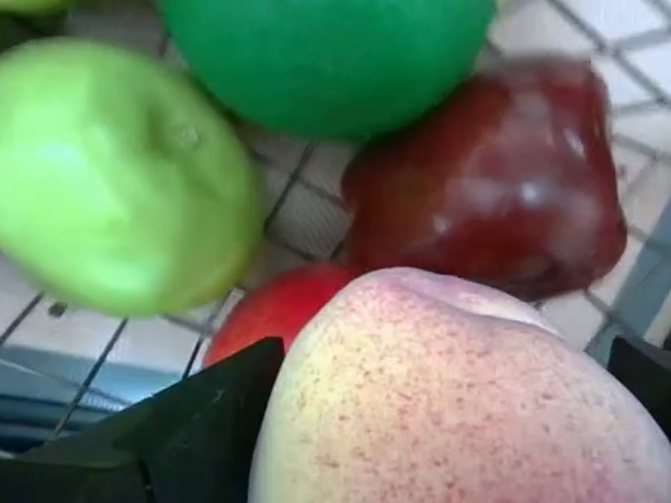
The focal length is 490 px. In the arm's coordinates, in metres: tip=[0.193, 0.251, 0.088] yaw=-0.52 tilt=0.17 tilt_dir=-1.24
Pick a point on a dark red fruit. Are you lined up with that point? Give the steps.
Dark red fruit: pixel (496, 166)
Spot straight below the gripper: (420, 280)
Gap right in the image ≈ 0.019 m
Gap up in the image ≈ 0.033 m
Image right, in the arm's axes = (cos(yaw), sin(yaw)) = (cos(-0.52), sin(-0.52)) = (0.868, -0.497)
Image up, in the arm's axes = (-sin(yaw), cos(yaw)) = (0.497, 0.868)
Move = gap right × image right + gap up × image up = 0.019 × (0.868, -0.497) + 0.033 × (0.497, 0.868) = (0.033, 0.019) m
New position = tip + move = (0.193, 0.251) + (0.033, 0.019) = (0.226, 0.270) m
Length of the move = √(0.033² + 0.019²) = 0.038 m
Lined up (within 0.02 m)? 0.038 ≥ 0.02, so no
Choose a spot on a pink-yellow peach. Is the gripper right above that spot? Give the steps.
Pink-yellow peach: pixel (458, 408)
Spot straight below the gripper: (420, 280)
Gap right in the image ≈ -0.006 m, after correcting for the viewing angle (in raw pixels, the point is right of the landing spot)
Gap up in the image ≈ 0.017 m, after correcting for the viewing angle (in raw pixels, the point is below the landing spot)
Image right, in the arm's axes = (cos(yaw), sin(yaw)) = (cos(-0.52), sin(-0.52)) = (0.868, -0.497)
Image up, in the arm's axes = (-sin(yaw), cos(yaw)) = (0.497, 0.868)
Move = gap right × image right + gap up × image up = -0.006 × (0.868, -0.497) + 0.017 × (0.497, 0.868) = (0.003, 0.018) m
New position = tip + move = (0.193, 0.251) + (0.003, 0.018) = (0.196, 0.269) m
Length of the move = √(0.003² + 0.018²) = 0.018 m
Lined up (within 0.02 m)? 0.018 < 0.02, so yes
